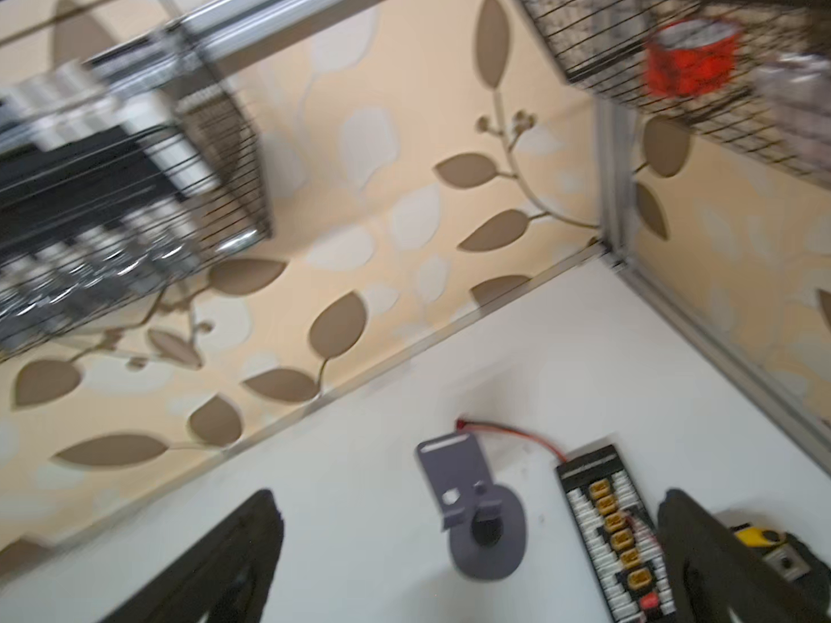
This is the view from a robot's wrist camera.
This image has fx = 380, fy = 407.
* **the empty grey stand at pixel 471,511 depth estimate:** 13.9 inches
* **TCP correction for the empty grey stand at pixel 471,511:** Right by 0.2 inches and down by 9.5 inches
